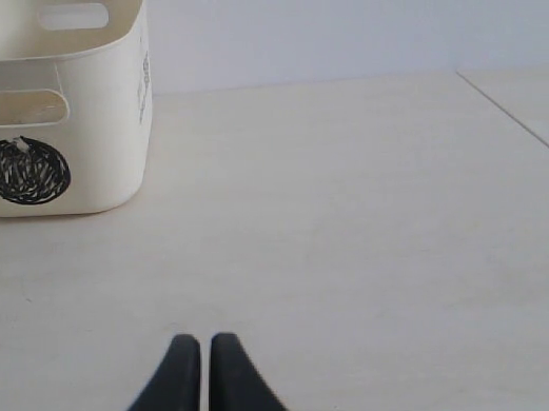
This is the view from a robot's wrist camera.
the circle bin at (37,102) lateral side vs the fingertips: left
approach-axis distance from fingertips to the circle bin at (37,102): 403mm
